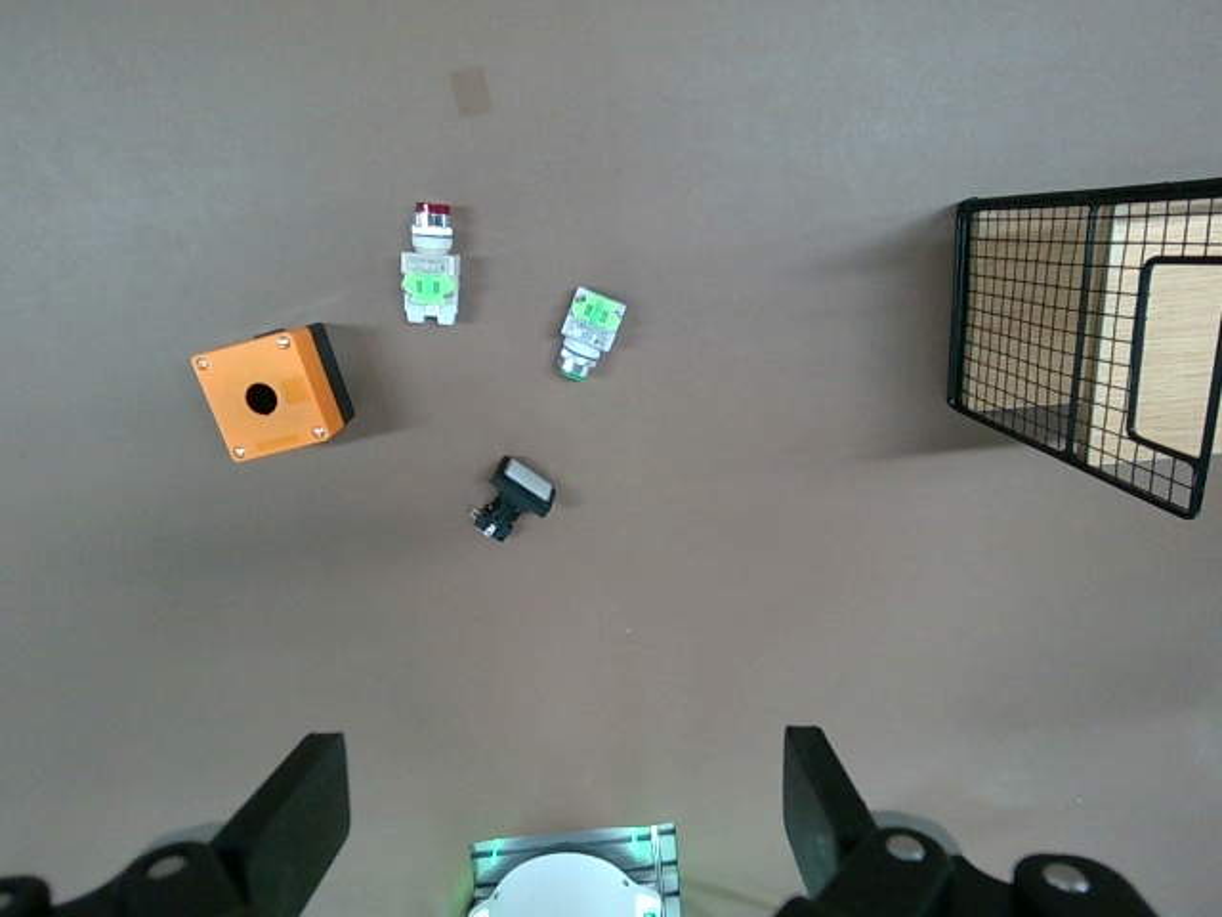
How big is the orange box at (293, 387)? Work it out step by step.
Real size ≈ 8.8 cm
Endpoints: (213, 412), (339, 374)
Apparent size = √((339 - 213)² + (412 - 374)²) = 132 px
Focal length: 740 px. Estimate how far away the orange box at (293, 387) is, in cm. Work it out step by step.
Depth = focal length · real size / apparent size = 740 · 8.8 / 132 = 49.3 cm
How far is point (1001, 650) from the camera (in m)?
0.66
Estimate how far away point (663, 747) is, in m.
0.68
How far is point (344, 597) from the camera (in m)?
0.62
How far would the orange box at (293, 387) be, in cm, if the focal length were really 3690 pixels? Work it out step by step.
Depth = focal length · real size / apparent size = 3690 · 8.8 / 132 = 246.0 cm
